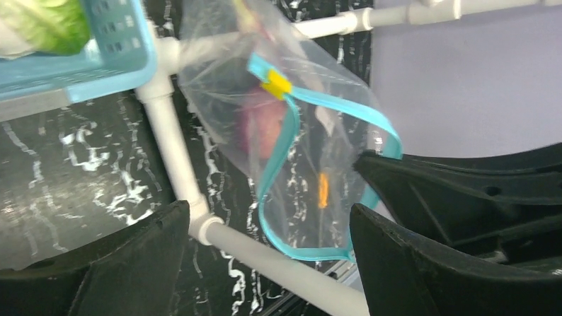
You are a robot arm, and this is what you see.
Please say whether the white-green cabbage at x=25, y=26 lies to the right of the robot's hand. no
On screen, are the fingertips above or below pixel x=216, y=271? above
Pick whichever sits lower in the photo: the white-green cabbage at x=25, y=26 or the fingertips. the fingertips
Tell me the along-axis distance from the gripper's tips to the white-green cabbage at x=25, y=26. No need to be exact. roughly 4 inches
